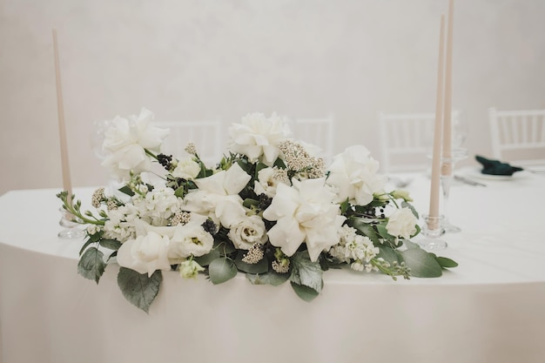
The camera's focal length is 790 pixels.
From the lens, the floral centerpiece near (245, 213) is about 112.5 centimeters away.
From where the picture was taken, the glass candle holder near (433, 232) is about 125.6 centimeters away.
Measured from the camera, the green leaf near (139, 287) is 113.0 centimeters away.
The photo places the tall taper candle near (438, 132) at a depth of 119.3 centimeters.
